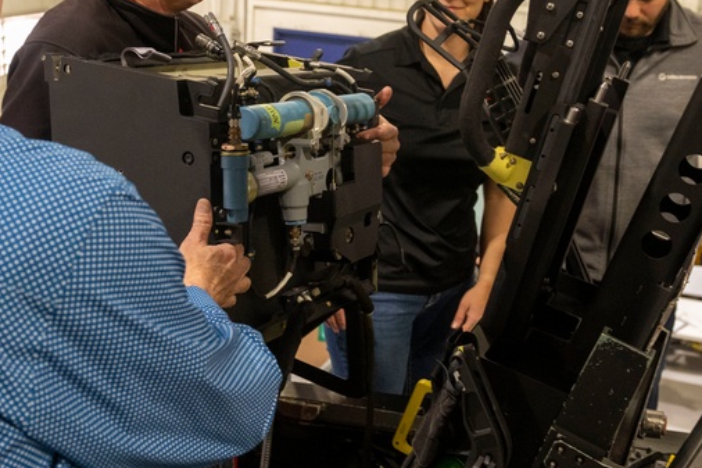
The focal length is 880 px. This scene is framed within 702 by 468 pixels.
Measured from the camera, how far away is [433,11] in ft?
6.63

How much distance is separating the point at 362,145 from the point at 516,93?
1.08ft

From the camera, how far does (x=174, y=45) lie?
7.04ft

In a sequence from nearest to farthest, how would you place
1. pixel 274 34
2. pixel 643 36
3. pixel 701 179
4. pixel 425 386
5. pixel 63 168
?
pixel 63 168 → pixel 701 179 → pixel 425 386 → pixel 643 36 → pixel 274 34

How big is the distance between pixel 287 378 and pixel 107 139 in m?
0.81

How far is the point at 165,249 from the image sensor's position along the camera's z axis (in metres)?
0.99

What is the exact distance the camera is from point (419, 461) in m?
1.63

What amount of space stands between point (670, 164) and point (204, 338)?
789mm

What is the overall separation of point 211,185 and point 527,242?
1.76 ft

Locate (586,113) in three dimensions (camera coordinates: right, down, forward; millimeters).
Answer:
(379, -196, 1459)

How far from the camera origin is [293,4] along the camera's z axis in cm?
783

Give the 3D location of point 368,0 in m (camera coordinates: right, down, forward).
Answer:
(0.14, -2.02, 7.66)

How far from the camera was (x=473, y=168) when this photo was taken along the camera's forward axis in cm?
278

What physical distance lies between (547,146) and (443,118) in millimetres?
1267

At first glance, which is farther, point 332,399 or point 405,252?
point 405,252

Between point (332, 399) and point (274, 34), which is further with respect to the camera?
point (274, 34)

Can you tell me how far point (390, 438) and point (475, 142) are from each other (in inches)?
39.8

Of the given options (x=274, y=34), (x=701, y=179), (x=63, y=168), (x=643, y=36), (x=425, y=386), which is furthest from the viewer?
(x=274, y=34)

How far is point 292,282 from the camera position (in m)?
1.71

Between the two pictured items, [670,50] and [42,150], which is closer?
[42,150]

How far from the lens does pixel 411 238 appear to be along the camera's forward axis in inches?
112

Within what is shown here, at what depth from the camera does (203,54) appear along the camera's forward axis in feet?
5.88

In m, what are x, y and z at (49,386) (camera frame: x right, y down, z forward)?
(-0.32, 0.16, 0.91)
